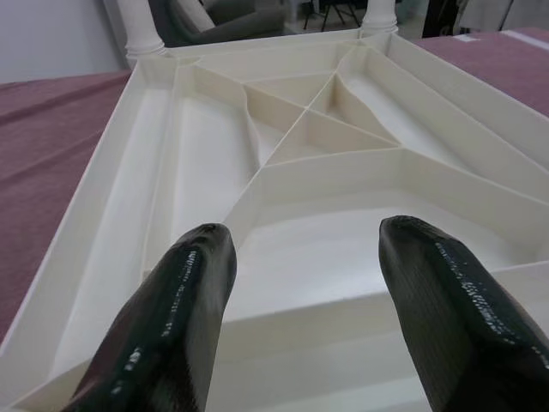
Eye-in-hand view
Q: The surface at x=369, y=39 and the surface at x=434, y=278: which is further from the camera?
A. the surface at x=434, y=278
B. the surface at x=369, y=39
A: B
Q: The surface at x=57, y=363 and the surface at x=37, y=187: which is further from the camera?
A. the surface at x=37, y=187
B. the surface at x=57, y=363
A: A
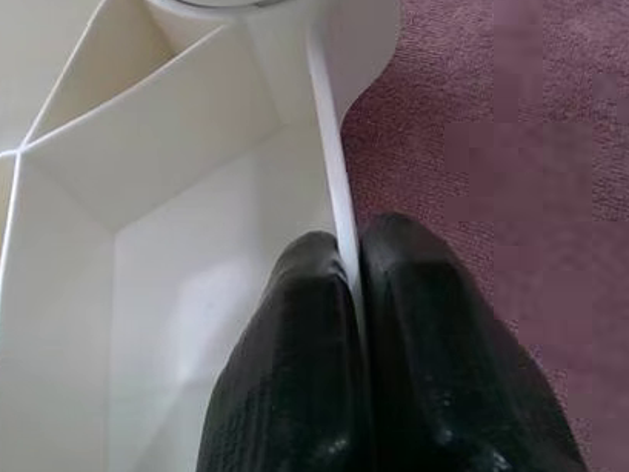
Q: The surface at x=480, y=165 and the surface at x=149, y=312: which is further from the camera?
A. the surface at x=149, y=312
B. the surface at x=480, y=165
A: B
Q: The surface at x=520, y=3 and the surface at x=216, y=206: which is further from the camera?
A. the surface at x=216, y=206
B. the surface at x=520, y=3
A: B
